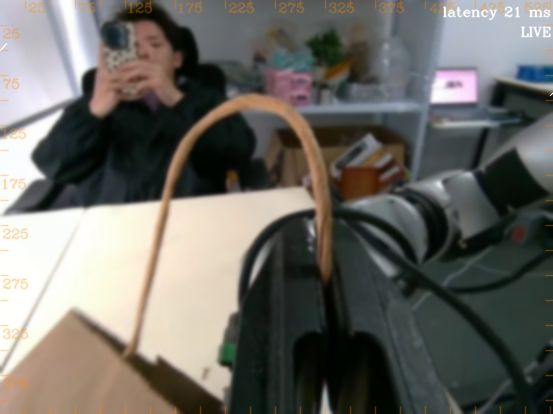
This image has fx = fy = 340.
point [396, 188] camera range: 27.5 centimetres.
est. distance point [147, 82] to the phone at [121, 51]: 8.8 centimetres.
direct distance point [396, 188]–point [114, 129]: 85.8 centimetres.
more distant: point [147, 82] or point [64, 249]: Point [147, 82].
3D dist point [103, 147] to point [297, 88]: 84.6 centimetres.
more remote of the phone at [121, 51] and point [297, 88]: Point [297, 88].
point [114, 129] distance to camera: 91.6 centimetres.
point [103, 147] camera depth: 88.2 centimetres.
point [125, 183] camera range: 83.7 centimetres.
